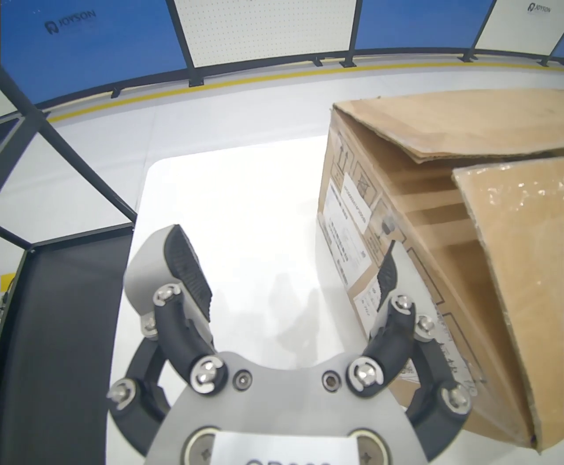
1. How far is it from the box at column 440, row 212 over to pixel column 331, row 140?
11.7cm.
2. closer one? pixel column 347, row 147 / the box at column 440, row 212
The box at column 440, row 212.
3. farther from camera: pixel column 101, row 154 or pixel column 339, row 291?
Pixel column 101, row 154.
4. What's the depth of pixel column 230, row 36 in this frame?
165.9cm.
